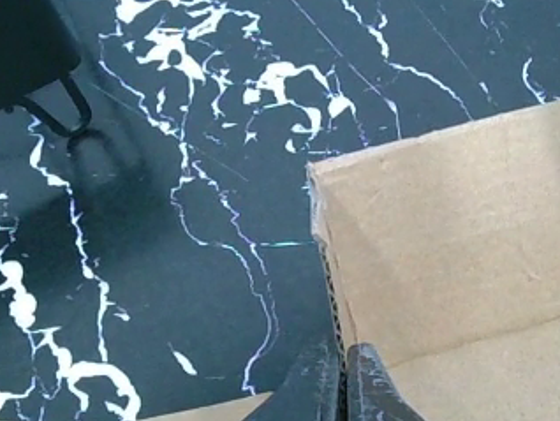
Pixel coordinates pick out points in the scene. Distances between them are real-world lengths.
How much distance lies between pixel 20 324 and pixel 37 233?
0.116 feet

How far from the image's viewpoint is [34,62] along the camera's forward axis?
0.789 ft

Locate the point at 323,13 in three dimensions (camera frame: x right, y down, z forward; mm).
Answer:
(18, -79, 284)

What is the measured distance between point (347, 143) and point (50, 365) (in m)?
0.12

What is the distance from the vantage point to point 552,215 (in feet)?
0.57

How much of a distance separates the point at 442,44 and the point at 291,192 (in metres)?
0.09

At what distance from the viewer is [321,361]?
4.72 inches

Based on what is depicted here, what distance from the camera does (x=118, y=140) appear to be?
264 millimetres

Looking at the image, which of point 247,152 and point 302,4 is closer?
point 247,152

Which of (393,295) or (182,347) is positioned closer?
(393,295)

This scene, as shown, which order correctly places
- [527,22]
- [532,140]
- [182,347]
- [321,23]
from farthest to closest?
[321,23] > [527,22] > [182,347] > [532,140]

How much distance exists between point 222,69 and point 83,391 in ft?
0.44

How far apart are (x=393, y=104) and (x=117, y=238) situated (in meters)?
0.11

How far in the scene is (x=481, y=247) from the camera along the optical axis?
176mm

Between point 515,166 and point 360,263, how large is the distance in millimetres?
47

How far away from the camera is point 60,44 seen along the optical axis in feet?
0.80

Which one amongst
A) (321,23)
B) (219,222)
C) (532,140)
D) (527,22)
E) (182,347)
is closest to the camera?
(532,140)

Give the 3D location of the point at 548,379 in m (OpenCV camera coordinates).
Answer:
(0.071, 0.045, 0.173)

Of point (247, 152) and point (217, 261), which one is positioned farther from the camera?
point (247, 152)

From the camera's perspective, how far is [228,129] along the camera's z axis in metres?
0.26

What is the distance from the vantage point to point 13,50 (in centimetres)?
23.4

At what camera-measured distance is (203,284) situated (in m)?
0.22

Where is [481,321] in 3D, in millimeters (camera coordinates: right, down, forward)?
(55, 30, 182)
